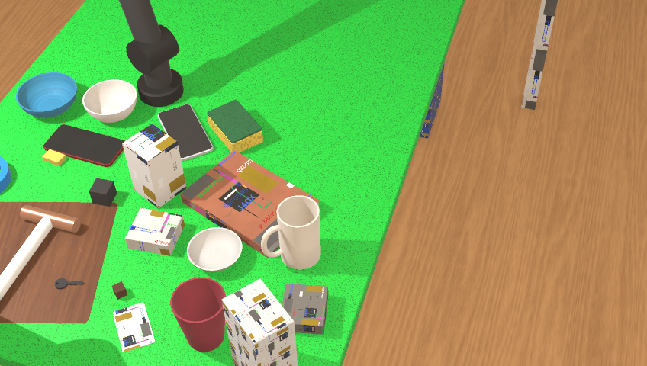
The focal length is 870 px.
1. Give me the depth of the spot at (460, 260). A rough figure will do. Tell me briefly.
Looks like 2.7 metres.
2. Which one's nearer, the spot at (236, 227) or the bowl seen at (46, 94)? Tell me briefly.
The spot at (236, 227) sits closer.
3. So how far is the spot at (236, 227) from the bowl seen at (46, 94)? A rough figure will do. Tell me briefly.
I'd say 0.6 metres.
